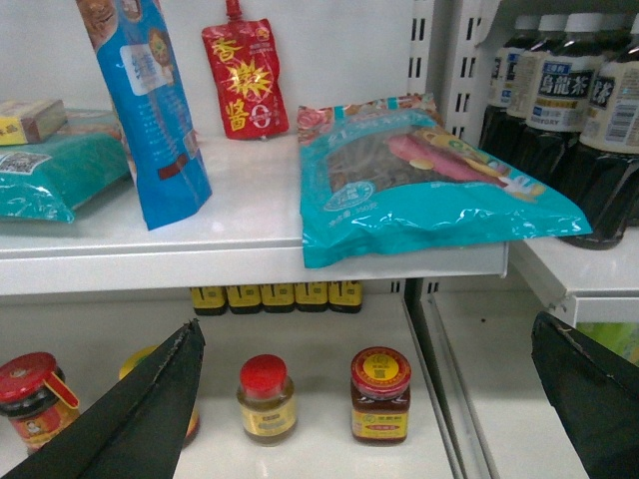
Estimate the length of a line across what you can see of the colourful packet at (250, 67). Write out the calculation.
Real span ≈ 9.2 cm
Edge pixels: (213, 76), (277, 61)
Span in pixels = sqrt((277 - 213)^2 + (76 - 61)^2) = 66 px
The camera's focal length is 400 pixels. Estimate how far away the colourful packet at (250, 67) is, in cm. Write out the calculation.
Depth = focal length * real span / span in pixels = 400 * 9.2 / 66 = 55.8 cm
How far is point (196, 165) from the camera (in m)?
0.380
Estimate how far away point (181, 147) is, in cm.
35.4
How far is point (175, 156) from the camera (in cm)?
33.8
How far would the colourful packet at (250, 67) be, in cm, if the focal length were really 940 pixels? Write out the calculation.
Depth = focal length * real span / span in pixels = 940 * 9.2 / 66 = 131.0 cm
